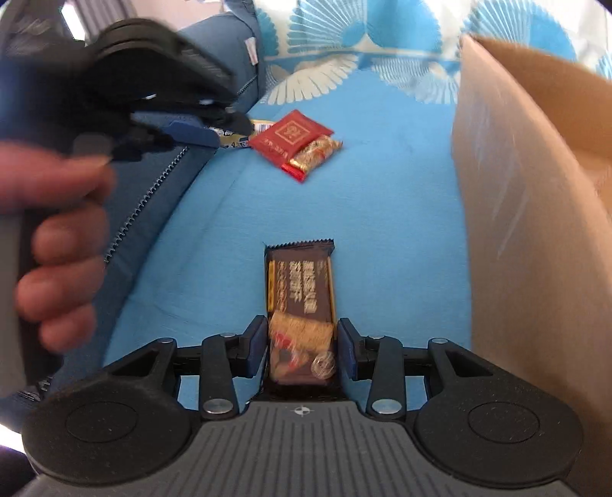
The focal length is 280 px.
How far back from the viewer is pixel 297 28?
37.9cm

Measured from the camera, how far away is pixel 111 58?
2.69 inches

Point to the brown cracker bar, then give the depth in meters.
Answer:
(300,306), 0.135 meters

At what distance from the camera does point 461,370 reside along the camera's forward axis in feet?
0.242

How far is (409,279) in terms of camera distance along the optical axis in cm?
19.5

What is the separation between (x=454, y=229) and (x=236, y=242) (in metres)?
0.186

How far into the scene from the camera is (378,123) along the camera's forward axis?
0.312 metres

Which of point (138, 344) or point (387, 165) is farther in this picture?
point (387, 165)

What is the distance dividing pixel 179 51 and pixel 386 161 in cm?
22.9

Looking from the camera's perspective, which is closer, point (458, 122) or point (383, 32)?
point (458, 122)

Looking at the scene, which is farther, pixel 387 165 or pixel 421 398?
pixel 387 165

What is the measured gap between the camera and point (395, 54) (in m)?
0.377

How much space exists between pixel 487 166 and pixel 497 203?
32 mm

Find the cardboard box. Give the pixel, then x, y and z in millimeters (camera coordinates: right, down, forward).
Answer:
(536,213), at (94, -17, 86)

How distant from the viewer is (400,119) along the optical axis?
31.1 centimetres

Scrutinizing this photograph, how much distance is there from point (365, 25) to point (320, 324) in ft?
1.563

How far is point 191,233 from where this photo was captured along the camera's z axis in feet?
0.877

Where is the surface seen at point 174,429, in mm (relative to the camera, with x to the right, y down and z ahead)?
(-26, 35, 46)

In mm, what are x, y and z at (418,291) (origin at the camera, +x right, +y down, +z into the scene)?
(81, 24, 188)
